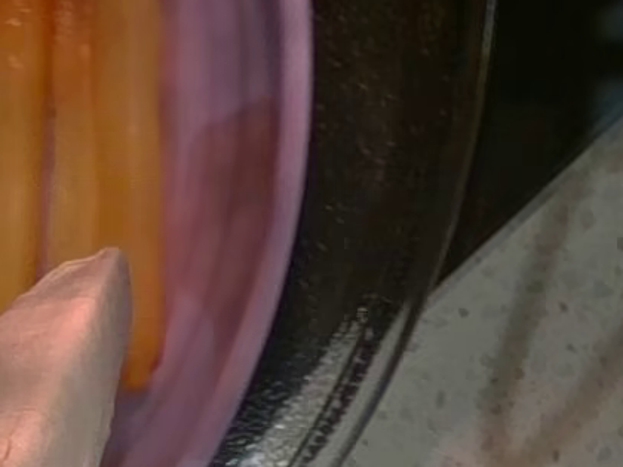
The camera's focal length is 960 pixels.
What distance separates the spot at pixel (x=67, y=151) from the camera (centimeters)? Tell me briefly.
From the lens, the spot at pixel (x=67, y=151) is about 15.4 centimeters away.
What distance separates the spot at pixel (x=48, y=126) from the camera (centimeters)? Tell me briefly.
From the lens, the spot at pixel (x=48, y=126) is about 15.8 centimeters away.
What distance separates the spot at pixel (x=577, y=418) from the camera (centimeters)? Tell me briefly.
From the lens, the spot at pixel (x=577, y=418) is about 20.2 centimeters away.
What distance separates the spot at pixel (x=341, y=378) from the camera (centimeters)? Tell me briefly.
From the lens, the spot at pixel (x=341, y=378) is about 13.9 centimeters away.
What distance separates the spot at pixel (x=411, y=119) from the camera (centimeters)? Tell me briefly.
From the lens, the spot at pixel (x=411, y=119) is about 14.2 centimeters away.
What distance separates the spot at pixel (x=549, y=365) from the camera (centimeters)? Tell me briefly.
From the lens, the spot at pixel (x=549, y=365) is about 20.3 centimeters away.
